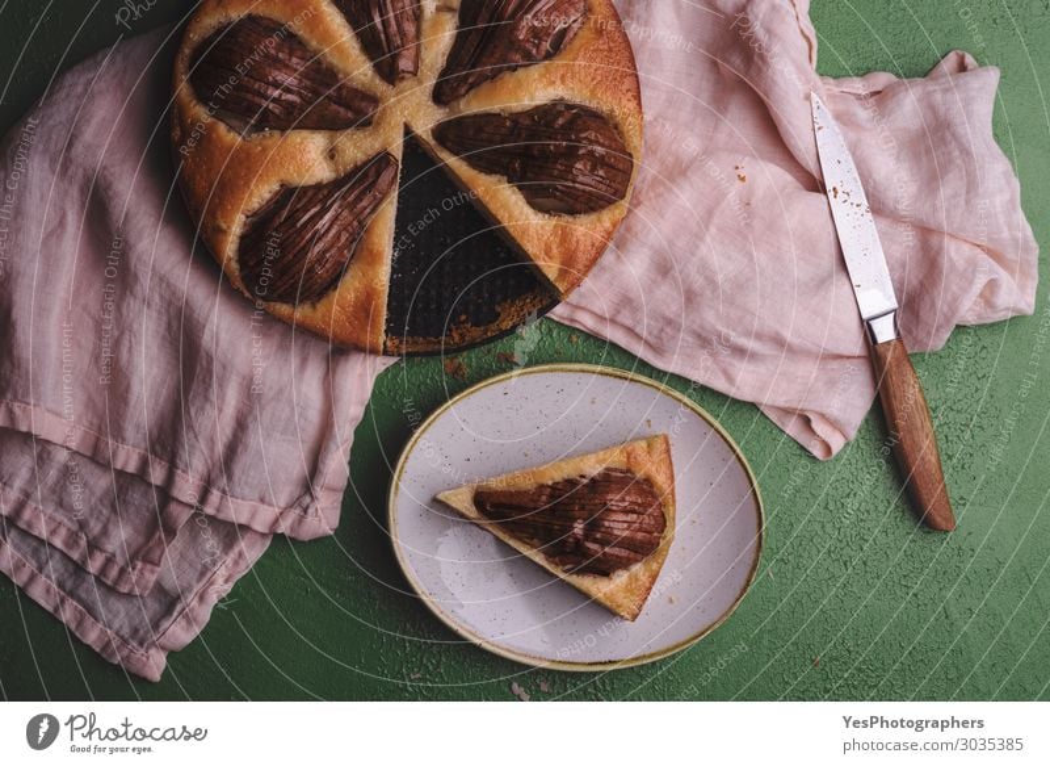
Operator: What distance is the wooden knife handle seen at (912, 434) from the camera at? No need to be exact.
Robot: 67 cm.
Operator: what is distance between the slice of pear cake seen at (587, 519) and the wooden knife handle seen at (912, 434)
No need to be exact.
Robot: 19 cm.
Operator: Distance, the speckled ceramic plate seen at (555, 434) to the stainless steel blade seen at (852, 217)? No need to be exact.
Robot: 19 cm.
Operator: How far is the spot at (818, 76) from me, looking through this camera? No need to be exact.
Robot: 66 cm.
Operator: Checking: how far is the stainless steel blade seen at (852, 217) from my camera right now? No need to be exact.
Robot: 66 cm.
